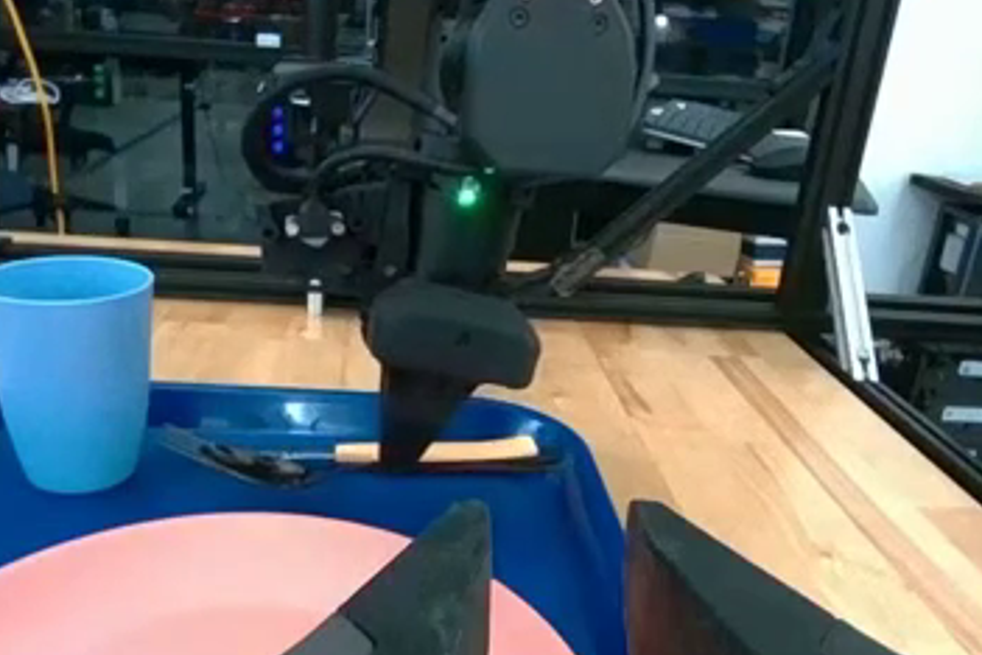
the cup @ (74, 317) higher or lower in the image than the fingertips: higher
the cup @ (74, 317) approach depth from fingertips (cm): 29
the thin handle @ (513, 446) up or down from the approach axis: down
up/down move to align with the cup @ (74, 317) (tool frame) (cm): 6 down
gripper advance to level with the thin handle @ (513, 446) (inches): 15
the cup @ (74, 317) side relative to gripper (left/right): left
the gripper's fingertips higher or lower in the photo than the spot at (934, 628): higher
